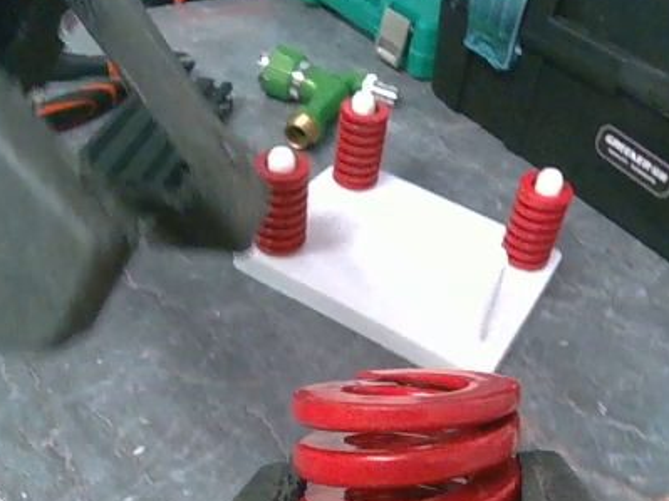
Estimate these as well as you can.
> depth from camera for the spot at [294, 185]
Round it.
approx. 13in
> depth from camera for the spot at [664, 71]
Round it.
approx. 14in
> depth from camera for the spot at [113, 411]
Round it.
approx. 12in
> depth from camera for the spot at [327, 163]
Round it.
approx. 18in
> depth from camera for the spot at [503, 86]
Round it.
approx. 18in
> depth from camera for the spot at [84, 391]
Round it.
approx. 12in
